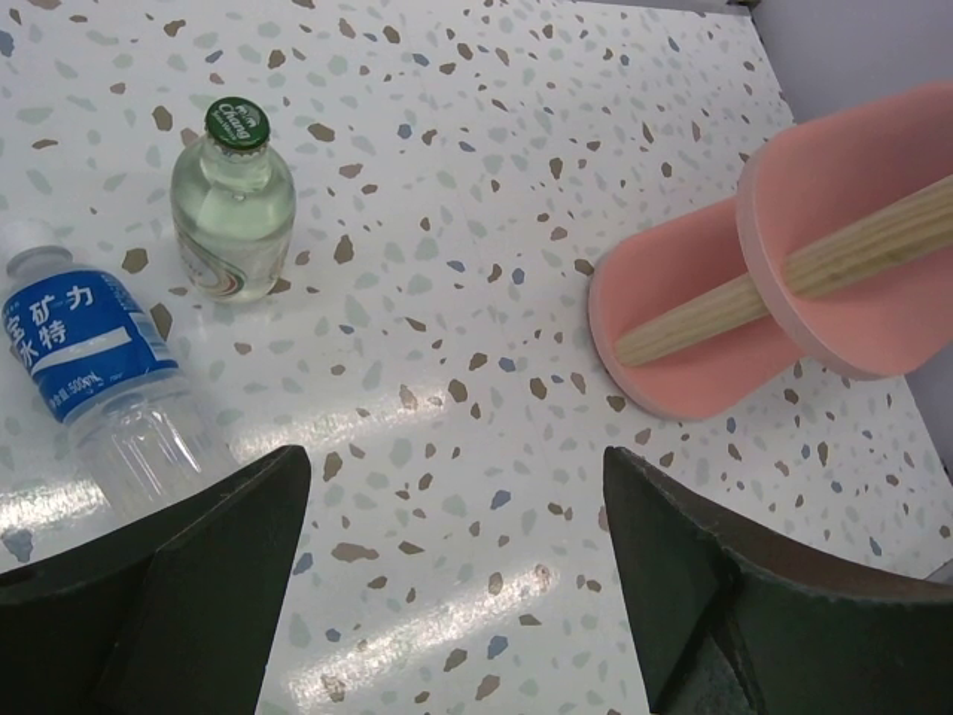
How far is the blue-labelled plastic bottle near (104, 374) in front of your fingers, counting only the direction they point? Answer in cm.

Measured along the approach axis, the fingertips are short of the blue-labelled plastic bottle near (104, 374) by 11.8 centimeters.

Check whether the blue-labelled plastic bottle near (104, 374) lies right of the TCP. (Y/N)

N

